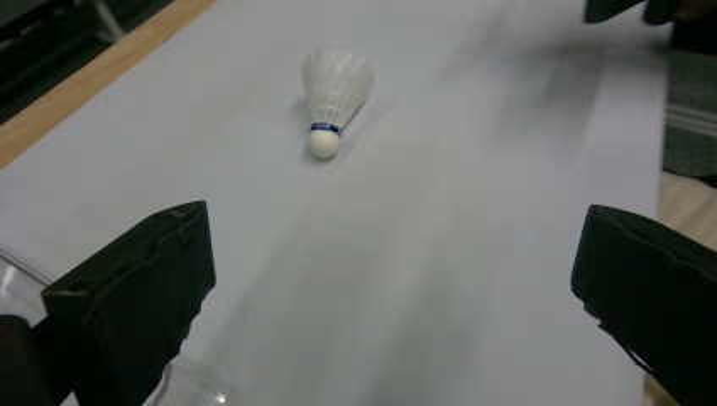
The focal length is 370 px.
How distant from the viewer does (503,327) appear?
0.708 feet

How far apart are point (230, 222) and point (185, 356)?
94 mm

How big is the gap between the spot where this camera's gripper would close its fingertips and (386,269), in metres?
0.133

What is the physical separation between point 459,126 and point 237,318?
226mm

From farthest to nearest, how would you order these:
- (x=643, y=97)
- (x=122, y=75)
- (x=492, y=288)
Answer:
(x=122, y=75) → (x=643, y=97) → (x=492, y=288)

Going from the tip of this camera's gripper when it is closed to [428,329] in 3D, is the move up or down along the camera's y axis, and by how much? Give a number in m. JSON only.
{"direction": "down", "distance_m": 0.067}

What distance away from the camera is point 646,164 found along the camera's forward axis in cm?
27.2

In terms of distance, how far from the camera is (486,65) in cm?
35.0

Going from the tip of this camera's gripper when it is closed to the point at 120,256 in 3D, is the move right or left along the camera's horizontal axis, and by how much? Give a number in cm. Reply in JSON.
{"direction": "left", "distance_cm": 5.1}

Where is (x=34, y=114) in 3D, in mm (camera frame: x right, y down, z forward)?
(-326, -90, 366)

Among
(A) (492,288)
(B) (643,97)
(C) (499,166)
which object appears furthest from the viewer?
(B) (643,97)

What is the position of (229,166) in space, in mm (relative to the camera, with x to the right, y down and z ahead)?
(-107, -30, 303)

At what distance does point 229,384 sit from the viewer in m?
0.209

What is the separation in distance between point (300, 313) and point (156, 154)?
0.199 metres

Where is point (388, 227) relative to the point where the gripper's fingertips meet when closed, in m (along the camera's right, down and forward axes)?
(0.011, 0.010, 0.146)

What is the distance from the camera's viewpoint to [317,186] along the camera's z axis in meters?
0.284

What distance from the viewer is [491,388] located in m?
0.198

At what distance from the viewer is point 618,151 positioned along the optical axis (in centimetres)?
28.1

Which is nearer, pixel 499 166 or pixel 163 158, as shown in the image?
pixel 499 166

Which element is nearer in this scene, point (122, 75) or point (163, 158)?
point (163, 158)

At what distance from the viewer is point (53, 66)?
5.157ft

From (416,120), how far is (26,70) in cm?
190.4

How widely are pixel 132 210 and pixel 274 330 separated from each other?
0.156m

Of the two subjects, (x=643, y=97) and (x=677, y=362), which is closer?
(x=677, y=362)

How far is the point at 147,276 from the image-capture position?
0.066m

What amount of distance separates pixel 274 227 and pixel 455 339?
14.3 centimetres

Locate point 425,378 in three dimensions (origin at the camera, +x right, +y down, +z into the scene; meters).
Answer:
(0.037, 0.097, 0.203)
